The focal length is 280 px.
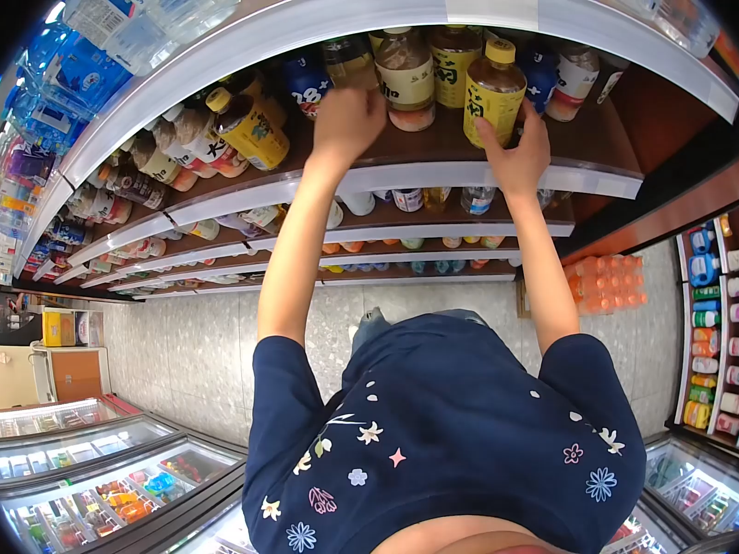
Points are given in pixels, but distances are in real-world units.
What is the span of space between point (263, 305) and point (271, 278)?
0.115ft

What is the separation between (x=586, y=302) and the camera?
69.3cm

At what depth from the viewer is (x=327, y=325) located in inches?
61.86

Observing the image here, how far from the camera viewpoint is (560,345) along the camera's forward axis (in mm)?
312

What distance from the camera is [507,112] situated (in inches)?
9.90

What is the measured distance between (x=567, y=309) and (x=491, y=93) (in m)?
0.29

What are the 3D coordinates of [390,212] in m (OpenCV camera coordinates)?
(0.052, -0.160, 0.691)

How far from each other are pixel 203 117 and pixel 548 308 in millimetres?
544

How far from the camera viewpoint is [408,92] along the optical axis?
0.28 m

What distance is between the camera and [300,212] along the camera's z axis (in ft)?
0.96

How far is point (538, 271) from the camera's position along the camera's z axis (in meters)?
0.33

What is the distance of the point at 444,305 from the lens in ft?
4.81

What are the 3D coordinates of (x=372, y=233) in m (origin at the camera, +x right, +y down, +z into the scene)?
(0.008, -0.144, 0.931)

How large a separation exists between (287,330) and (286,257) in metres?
0.09

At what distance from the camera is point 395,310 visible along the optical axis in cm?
147.6

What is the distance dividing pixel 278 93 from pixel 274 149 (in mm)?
109

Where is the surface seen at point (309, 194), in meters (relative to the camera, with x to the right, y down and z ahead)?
(-0.062, -0.087, 0.284)
